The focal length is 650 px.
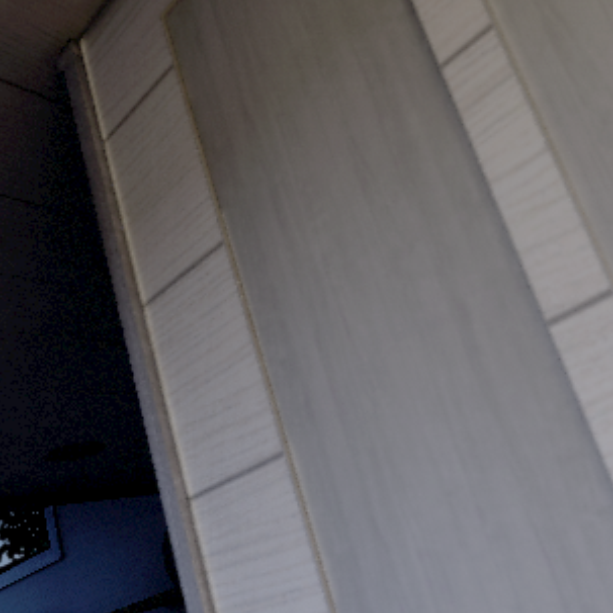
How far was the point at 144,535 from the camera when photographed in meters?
3.56

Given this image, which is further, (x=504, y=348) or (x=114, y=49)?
(x=114, y=49)

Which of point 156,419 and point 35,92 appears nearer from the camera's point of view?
point 156,419

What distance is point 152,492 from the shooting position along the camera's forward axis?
326 cm

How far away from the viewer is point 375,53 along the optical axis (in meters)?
0.57

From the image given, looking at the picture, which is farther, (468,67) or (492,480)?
(468,67)

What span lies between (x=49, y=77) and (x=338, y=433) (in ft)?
2.16

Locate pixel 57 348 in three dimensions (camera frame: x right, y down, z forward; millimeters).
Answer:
(-598, 116, 1627)

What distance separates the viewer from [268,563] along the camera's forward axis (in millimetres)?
567

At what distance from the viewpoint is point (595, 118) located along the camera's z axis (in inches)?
17.2

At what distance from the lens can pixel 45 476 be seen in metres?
2.60

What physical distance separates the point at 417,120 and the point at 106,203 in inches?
15.9

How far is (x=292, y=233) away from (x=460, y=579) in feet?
1.09

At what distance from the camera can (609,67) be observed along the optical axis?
44 centimetres

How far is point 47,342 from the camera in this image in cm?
158

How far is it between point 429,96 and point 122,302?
401 mm

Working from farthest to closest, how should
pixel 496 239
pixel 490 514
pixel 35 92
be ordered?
1. pixel 35 92
2. pixel 496 239
3. pixel 490 514

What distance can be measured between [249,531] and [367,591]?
136mm

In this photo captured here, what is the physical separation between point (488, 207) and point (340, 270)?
14cm

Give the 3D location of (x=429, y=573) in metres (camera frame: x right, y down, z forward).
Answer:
(0.09, 0.21, 0.47)

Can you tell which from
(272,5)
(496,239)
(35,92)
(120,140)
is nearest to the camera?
(496,239)

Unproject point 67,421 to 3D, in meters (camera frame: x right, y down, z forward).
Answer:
(-0.76, 0.38, 2.10)

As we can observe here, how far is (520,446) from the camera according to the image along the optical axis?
0.44 m
